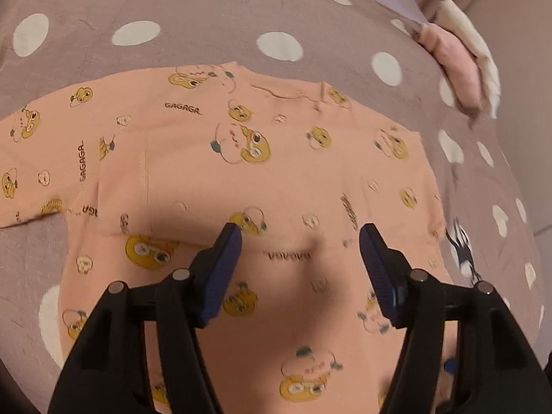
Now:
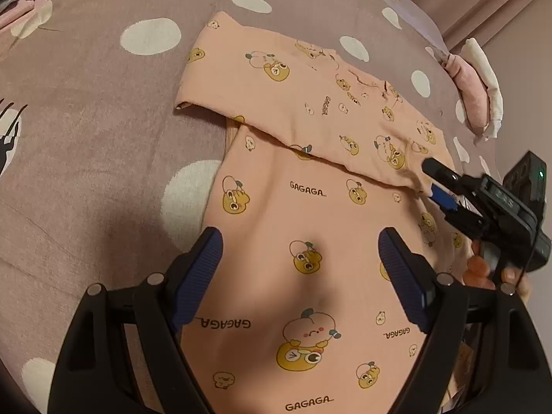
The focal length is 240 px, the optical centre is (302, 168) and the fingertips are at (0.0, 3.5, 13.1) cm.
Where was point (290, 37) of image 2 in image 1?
[167, 67]
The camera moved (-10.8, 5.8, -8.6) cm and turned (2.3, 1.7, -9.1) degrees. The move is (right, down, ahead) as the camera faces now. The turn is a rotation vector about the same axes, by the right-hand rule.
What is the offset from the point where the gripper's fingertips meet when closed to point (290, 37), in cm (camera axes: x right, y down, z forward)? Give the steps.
Match in image 1: (167, 67)
Lens distortion: too large to triangulate
Estimated depth ≈ 28.4 cm
Right of the camera ≈ -1.6 cm
Down from the camera ≈ -17.2 cm
Offset = (right, down, depth) − fingertips = (-1.6, -17.2, 28.4) − (0.0, 3.5, 13.1) = (-1.6, -20.7, 15.3) cm
Is that point where the fingertips would close? no
